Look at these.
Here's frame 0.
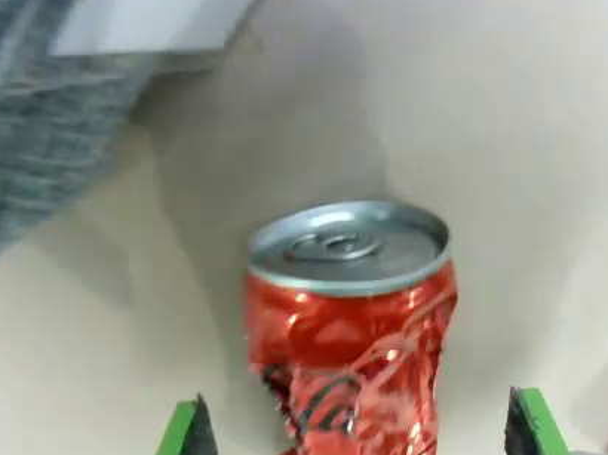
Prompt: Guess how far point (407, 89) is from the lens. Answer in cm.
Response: The depth is 13.9 cm.

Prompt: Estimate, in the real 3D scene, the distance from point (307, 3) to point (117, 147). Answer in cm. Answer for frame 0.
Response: 6.5 cm or so.

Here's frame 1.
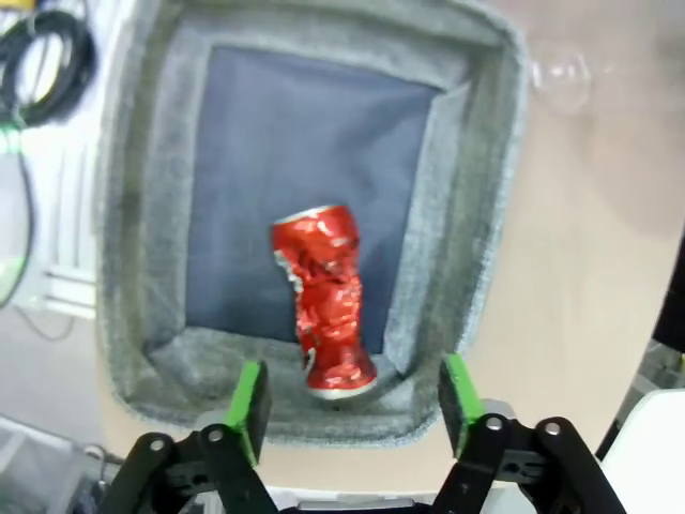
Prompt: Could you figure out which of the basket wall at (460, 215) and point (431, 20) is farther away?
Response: The basket wall at (460, 215), I'd say.

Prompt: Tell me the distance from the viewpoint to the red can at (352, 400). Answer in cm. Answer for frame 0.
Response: Looks like 12.5 cm.

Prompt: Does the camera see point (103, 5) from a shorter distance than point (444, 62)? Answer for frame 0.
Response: Yes

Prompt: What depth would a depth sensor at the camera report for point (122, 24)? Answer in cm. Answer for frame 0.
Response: Close to 7.7 cm.

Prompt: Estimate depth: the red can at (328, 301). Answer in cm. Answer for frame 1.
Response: Depth: 23.2 cm.

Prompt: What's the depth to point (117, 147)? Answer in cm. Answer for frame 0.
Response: Depth: 14.5 cm.

